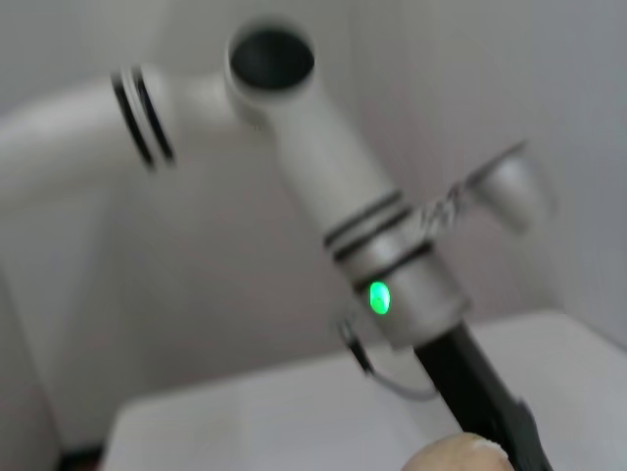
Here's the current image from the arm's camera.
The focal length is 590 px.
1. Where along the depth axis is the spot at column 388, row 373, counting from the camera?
Roughly 69.8 cm.
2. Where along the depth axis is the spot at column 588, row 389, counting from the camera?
Roughly 61.9 cm.
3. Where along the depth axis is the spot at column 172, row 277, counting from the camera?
Roughly 95.6 cm.
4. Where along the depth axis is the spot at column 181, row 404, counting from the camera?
Roughly 70.3 cm.
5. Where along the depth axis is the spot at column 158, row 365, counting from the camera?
Roughly 100.2 cm.
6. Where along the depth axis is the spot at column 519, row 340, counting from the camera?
Roughly 73.5 cm.
